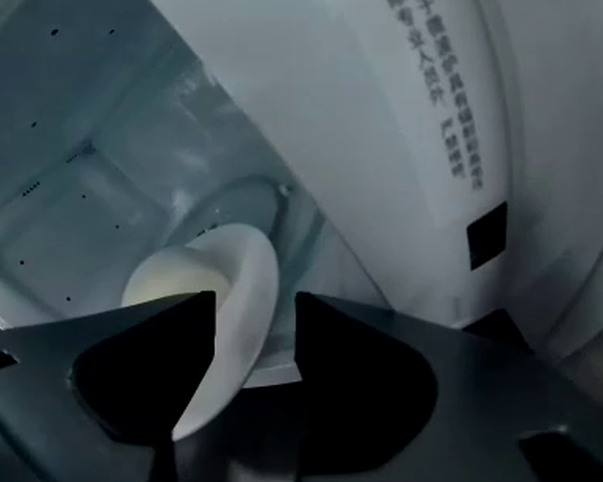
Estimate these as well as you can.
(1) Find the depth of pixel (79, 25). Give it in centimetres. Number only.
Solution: 6.5
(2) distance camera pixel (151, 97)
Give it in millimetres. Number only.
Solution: 216
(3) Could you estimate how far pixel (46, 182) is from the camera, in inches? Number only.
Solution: 6.8
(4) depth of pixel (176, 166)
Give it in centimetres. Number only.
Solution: 30.0
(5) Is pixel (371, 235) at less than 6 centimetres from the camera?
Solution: yes
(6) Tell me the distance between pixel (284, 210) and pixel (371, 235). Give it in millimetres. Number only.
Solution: 134
